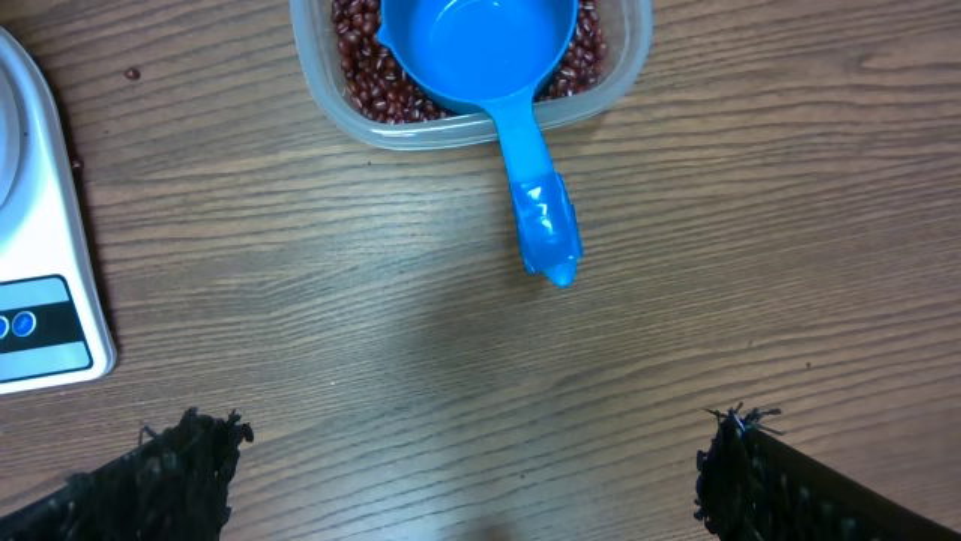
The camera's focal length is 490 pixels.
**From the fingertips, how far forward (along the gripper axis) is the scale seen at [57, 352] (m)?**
0.151 meters

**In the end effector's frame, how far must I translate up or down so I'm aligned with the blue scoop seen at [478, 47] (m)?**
Up 0.071 meters

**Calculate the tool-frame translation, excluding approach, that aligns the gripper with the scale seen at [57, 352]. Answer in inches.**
Left 9.2 inches / down 3.2 inches

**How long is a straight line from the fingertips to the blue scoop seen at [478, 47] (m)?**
0.221 meters

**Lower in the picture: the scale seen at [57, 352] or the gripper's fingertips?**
The gripper's fingertips

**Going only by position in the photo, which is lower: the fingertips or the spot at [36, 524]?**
The spot at [36, 524]

